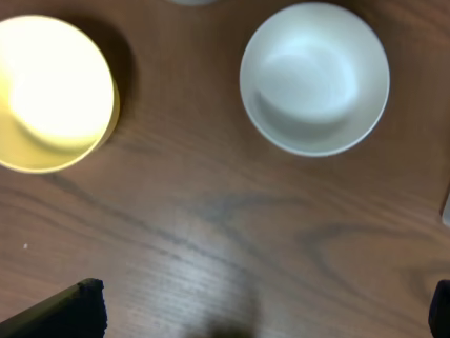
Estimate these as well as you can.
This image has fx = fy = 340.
How far do I need to slide sideways to line up with the yellow bowl at (x=37, y=102)? Reply in plain English.

Close to 0.201 m left.

gripper axis vs the white bowl at (x=315, y=66): inside 0.04 m?

no

how far ahead along the gripper direction is the white bowl at (x=315, y=66)
Reply in plain English.

The white bowl at (x=315, y=66) is 0.255 m ahead.

Along the gripper's forward direction, how far do the fingertips have left to the yellow bowl at (x=37, y=102)? Reply in plain English.

0.230 m more.

